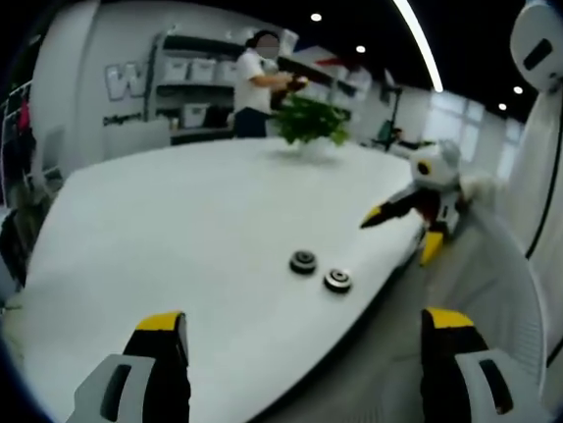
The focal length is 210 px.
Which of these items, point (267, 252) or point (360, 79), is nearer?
point (267, 252)

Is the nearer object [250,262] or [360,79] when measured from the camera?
[250,262]

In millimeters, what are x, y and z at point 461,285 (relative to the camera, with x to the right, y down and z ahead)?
(204, 84, 161)

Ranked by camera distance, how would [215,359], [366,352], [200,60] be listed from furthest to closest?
1. [200,60]
2. [366,352]
3. [215,359]

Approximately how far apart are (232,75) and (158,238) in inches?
88.73

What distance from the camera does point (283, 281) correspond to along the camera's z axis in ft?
0.99

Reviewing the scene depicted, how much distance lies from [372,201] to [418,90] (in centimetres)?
536.0

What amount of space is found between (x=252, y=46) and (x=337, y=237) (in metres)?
1.78

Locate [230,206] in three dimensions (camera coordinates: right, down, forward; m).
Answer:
(-0.121, -0.012, 0.491)

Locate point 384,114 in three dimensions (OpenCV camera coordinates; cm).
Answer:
(253.8, -247.2, 435.9)

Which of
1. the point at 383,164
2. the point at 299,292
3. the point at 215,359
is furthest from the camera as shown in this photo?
the point at 383,164

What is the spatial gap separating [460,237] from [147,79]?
9.391 feet

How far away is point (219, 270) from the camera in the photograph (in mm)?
306

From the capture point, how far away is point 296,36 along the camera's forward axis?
228.8cm

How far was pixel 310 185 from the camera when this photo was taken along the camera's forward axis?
671mm

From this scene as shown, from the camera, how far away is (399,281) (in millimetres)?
325

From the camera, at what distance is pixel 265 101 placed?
4.968ft

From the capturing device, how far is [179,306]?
234mm

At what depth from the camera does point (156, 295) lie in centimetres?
24.0

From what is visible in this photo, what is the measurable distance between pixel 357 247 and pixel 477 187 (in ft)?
0.88

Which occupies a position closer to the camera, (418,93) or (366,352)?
(366,352)

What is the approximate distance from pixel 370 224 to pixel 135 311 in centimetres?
39.2

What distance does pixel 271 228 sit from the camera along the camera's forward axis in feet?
1.40
